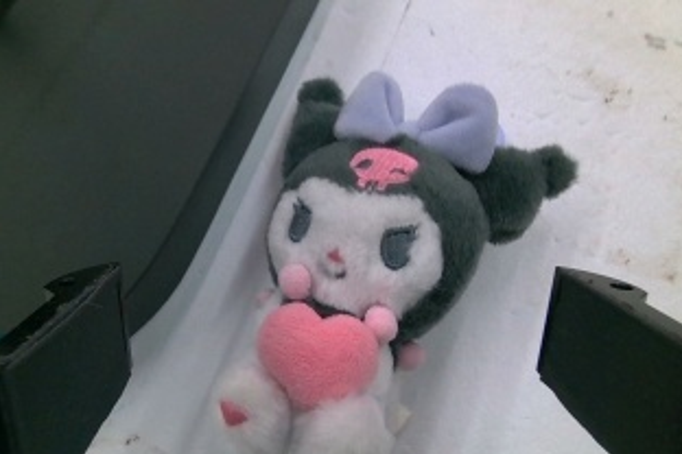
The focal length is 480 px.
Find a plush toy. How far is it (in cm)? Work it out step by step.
Location: (407, 190)
Opposite edges: (236, 442), (469, 86)
Size in the image = sqrt((469 - 236)^2 + (442 - 86)^2) = 425 px
True size: about 11.8 cm
Depth = focal length * true size / size in the image = 480 * 11.8 / 425 = 13.3 cm
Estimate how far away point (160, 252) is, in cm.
14.9
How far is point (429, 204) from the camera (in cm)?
12.1
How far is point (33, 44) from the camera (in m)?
0.21
